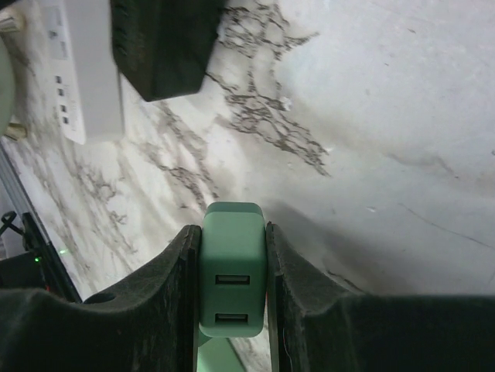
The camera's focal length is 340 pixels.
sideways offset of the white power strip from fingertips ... 11 cm to the left
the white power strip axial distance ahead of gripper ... 15 cm
